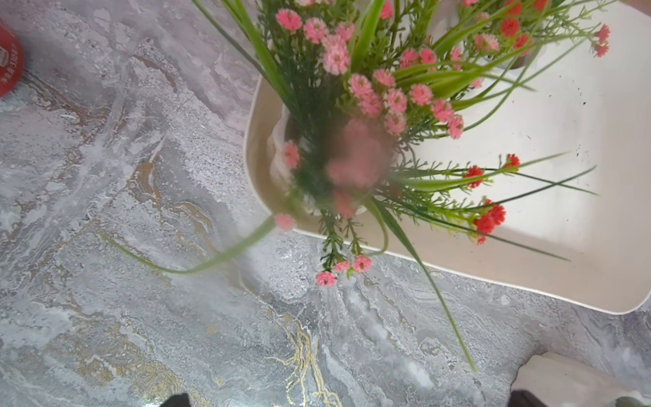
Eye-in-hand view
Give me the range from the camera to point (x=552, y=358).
30.6 centimetres
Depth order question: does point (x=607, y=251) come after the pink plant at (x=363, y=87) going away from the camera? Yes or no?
Yes
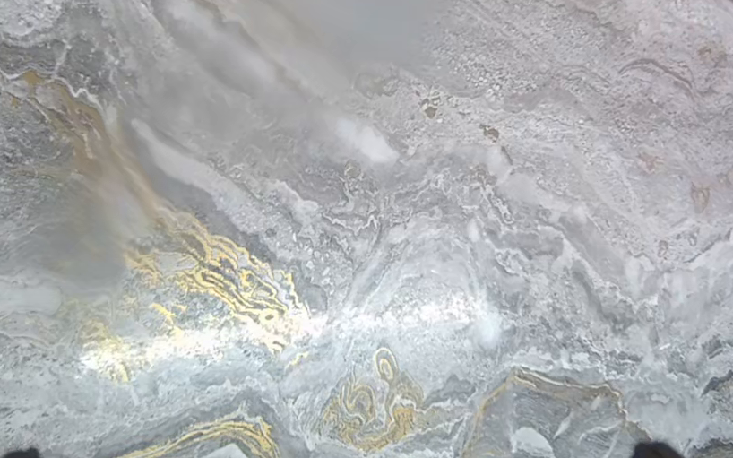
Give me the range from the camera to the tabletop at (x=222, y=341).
27.0 centimetres
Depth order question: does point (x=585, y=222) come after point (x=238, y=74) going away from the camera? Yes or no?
Yes
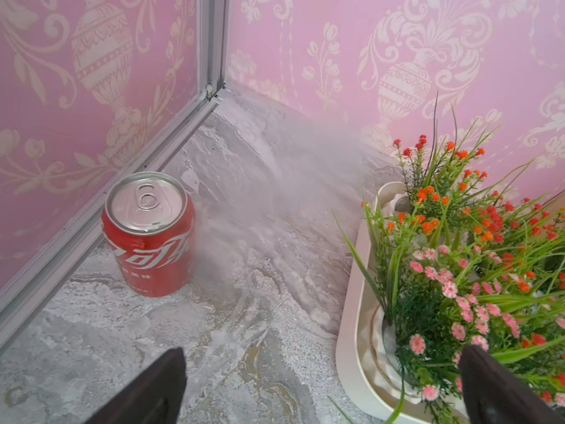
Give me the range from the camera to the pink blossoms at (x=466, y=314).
18.4 centimetres
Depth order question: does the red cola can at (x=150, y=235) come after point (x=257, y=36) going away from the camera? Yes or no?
No
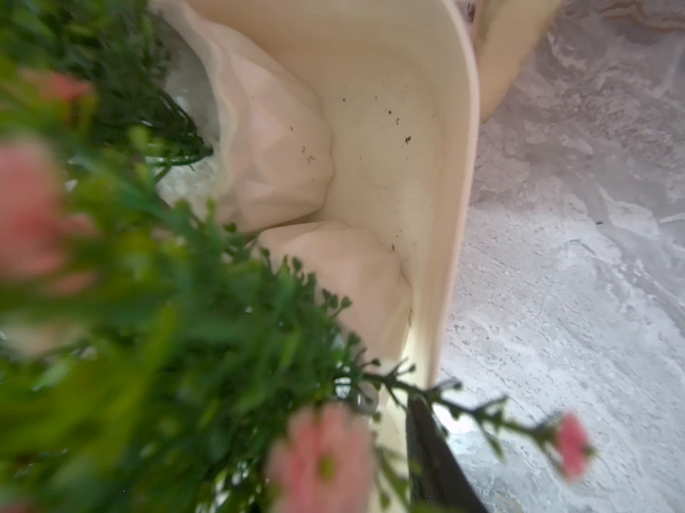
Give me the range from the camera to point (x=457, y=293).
15.8 centimetres
